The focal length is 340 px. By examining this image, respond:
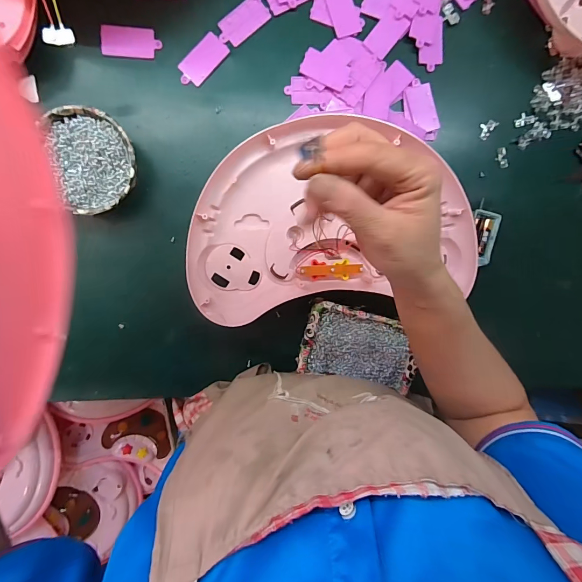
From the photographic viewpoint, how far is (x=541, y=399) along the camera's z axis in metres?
0.85

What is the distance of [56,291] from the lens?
0.990ft

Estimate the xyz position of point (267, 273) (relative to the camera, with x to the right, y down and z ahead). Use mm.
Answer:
(-29, -22, 405)

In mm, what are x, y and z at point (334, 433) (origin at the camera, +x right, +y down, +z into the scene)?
(33, 107, 258)

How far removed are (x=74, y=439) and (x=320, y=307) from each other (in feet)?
2.33

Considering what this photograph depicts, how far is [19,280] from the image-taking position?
0.842 ft

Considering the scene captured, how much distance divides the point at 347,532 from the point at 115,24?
0.55m

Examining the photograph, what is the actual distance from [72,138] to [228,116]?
7.08 inches

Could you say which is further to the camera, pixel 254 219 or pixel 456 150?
pixel 456 150

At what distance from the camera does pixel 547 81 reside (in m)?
0.46

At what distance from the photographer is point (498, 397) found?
33.2 cm

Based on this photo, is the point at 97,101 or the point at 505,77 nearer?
the point at 97,101

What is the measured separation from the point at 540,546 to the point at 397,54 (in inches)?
19.94

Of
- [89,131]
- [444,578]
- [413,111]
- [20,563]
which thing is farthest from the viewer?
[413,111]

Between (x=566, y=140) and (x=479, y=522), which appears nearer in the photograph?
(x=479, y=522)

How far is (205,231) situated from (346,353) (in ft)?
0.75

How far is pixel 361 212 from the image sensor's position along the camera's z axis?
203 mm

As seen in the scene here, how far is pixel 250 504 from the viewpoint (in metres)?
0.21

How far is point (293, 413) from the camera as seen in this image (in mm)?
290

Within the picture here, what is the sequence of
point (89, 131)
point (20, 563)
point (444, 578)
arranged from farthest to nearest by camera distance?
1. point (89, 131)
2. point (20, 563)
3. point (444, 578)

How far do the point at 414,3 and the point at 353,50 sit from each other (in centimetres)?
9.8

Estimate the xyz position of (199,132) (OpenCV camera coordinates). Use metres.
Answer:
(-0.116, -0.202, 0.418)

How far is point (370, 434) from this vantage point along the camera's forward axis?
0.835 ft
